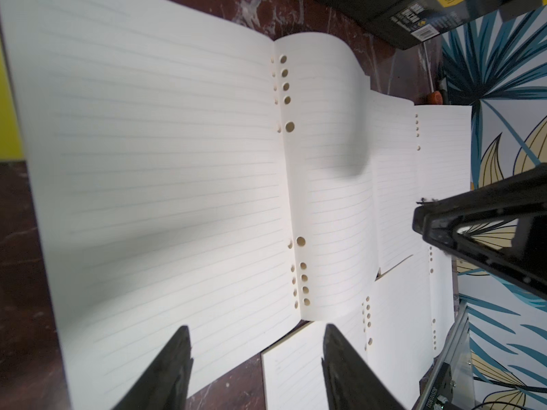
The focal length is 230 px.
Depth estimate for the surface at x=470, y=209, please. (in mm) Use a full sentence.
The surface at x=470, y=209 lies at roughly 140 millimetres from the camera.

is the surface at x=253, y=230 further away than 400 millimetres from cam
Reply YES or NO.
NO

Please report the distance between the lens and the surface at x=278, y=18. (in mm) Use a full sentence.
The surface at x=278, y=18 is at a depth of 184 millimetres.

